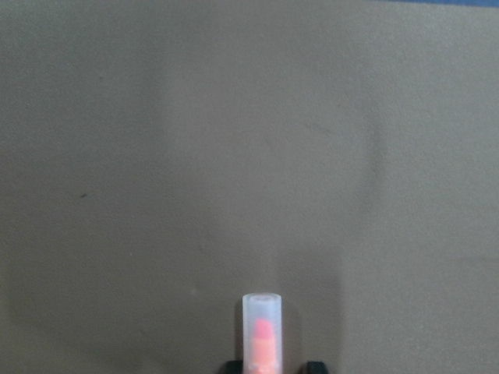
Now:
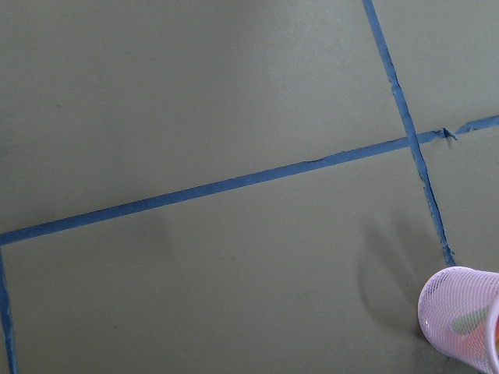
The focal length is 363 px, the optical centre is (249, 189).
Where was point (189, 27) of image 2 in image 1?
out of view
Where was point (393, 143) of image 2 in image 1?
out of view
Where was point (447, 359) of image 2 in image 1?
out of view
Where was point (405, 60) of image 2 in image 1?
out of view
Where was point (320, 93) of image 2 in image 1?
out of view
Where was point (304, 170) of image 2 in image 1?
out of view
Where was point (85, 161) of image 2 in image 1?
out of view
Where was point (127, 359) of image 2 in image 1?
[87, 263]
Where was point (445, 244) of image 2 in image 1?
out of view
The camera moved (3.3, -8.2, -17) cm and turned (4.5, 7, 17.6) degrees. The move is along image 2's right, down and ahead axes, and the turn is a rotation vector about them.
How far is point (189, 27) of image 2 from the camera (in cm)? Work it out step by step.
In image 1: out of view, so can't triangulate
Depth by eye ~ 35.9 cm
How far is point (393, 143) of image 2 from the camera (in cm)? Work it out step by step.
In image 1: out of view, so can't triangulate
Depth by eye ~ 35.6 cm
